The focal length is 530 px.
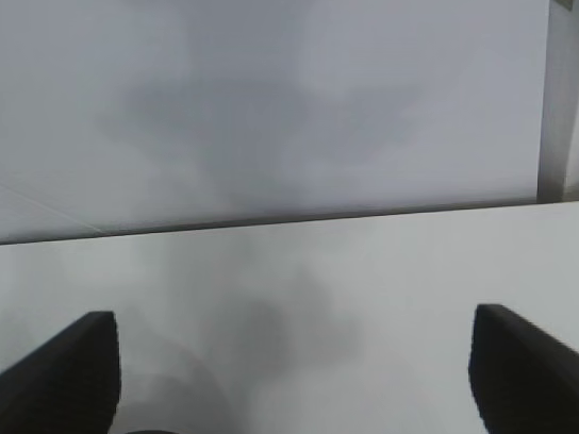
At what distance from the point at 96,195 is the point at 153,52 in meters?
0.208

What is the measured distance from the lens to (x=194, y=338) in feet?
1.573

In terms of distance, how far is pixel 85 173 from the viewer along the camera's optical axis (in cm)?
49.2

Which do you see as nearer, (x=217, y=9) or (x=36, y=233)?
(x=217, y=9)

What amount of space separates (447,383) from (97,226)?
38.7 centimetres

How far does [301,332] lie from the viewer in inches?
18.29

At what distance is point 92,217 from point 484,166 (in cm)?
40.0

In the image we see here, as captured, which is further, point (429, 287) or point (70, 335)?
point (429, 287)

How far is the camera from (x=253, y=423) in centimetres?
42.9

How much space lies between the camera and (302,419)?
42.4 cm

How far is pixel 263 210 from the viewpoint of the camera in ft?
1.843

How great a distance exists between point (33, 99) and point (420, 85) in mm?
295

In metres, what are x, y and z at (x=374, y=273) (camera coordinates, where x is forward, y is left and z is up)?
(0.486, -0.077, -0.052)

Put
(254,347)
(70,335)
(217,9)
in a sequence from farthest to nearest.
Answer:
(254,347) > (217,9) > (70,335)

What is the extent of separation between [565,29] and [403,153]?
160 mm

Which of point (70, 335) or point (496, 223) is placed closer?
point (70, 335)

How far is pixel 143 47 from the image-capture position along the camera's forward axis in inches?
14.26

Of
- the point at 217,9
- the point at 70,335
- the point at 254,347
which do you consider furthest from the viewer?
the point at 254,347

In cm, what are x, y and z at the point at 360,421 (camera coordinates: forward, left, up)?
(41.5, -5.4, -15.6)

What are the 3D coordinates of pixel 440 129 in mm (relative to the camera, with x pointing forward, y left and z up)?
(455, -128, 75)

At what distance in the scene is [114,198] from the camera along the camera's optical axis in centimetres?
53.3

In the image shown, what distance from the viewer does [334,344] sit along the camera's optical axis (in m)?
0.453

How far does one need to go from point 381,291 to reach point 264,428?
150 millimetres
